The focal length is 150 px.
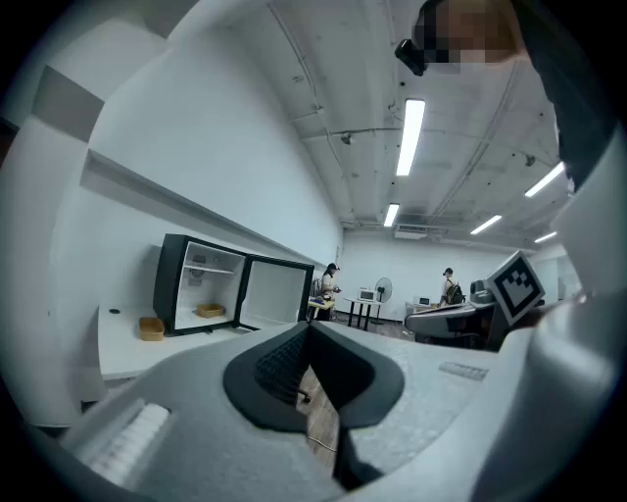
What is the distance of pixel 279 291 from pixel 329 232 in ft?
9.583

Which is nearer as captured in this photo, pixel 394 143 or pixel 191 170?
pixel 191 170

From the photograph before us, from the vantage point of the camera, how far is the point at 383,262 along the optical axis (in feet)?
15.196

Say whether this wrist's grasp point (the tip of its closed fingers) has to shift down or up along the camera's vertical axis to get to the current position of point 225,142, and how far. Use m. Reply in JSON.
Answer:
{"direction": "up", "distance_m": 0.845}

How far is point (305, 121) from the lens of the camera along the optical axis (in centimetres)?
165.8

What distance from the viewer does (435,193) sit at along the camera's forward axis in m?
2.855

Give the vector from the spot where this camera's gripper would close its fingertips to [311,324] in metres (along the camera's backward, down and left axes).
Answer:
(0.008, 0.003, 0.009)

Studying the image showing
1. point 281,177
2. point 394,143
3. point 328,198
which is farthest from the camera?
point 328,198

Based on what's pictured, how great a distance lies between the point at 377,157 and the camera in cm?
233.8

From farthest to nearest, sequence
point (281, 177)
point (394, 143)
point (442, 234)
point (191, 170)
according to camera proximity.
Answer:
1. point (442, 234)
2. point (394, 143)
3. point (281, 177)
4. point (191, 170)

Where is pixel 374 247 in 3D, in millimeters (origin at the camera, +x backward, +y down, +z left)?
(-4851, -7, -2154)

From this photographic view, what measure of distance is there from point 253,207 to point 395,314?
4.898 metres

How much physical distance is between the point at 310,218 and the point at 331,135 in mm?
1302

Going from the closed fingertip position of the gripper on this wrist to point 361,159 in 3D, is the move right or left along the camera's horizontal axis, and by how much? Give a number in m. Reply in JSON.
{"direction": "right", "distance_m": 0.929}

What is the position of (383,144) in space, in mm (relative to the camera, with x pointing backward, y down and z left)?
(-2036, -1726, -1195)

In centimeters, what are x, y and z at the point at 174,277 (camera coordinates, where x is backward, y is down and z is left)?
(-51.4, 13.5, 61.2)

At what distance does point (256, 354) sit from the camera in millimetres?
60

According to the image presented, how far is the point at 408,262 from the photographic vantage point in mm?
4364

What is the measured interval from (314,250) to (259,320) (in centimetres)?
205.9

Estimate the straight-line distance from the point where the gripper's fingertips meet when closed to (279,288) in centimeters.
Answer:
77.9

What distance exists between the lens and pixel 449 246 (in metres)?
3.989

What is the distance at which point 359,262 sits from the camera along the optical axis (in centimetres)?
489.0

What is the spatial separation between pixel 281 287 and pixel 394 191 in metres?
3.544

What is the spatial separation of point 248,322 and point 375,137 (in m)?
2.861

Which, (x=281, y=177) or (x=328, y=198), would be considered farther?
(x=328, y=198)

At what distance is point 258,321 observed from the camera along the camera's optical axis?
0.791 metres
